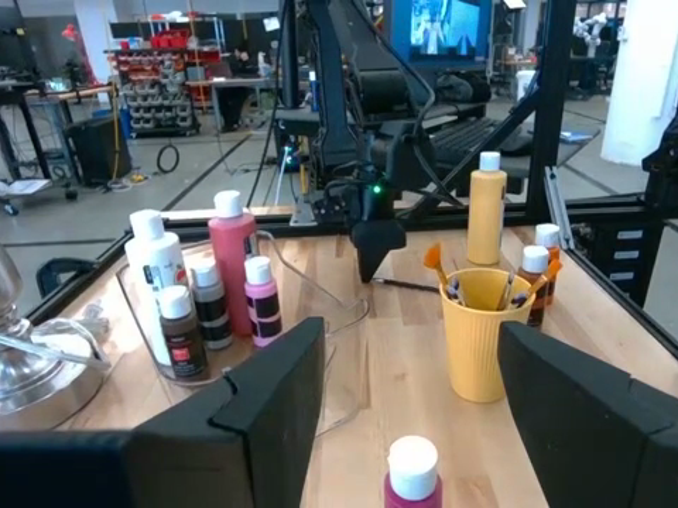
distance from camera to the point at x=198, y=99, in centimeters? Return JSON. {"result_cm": 503.4}
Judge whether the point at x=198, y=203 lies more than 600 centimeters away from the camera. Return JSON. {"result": false}
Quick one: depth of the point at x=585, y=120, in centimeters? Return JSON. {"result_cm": 409.2}
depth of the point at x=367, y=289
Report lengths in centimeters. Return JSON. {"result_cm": 64.7}
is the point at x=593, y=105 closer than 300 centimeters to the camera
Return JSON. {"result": false}
